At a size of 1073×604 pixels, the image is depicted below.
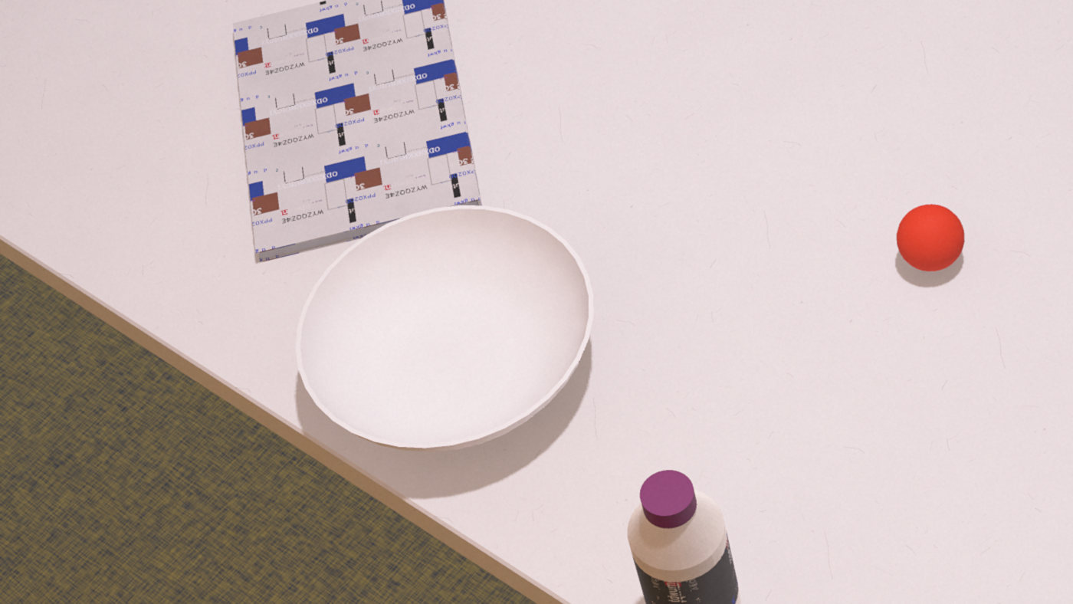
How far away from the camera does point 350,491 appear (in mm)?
2341

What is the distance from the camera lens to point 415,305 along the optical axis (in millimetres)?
1532

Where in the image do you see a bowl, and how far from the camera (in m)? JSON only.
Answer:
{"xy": [445, 328], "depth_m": 1.519}

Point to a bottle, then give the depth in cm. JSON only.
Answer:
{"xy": [680, 544], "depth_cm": 127.5}

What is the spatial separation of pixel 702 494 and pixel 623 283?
25.2 centimetres

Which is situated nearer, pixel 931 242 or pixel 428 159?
pixel 931 242

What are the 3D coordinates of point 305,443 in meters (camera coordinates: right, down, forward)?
(-0.150, 0.092, 1.503)

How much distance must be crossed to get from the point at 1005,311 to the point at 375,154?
17.77 inches

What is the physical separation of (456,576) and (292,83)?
0.724m

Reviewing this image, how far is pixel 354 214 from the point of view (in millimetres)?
1587

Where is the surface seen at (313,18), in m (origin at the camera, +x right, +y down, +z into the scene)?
(-0.165, -0.210, 1.716)

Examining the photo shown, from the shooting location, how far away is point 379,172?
160.7cm

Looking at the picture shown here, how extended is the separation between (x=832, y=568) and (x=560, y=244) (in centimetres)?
28.2

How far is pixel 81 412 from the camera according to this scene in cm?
246.9

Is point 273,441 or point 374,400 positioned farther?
point 273,441

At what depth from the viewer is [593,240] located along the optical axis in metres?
1.548

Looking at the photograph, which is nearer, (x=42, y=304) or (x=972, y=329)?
(x=972, y=329)

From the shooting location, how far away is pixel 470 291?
1532mm

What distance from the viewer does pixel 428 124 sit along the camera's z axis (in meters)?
1.627
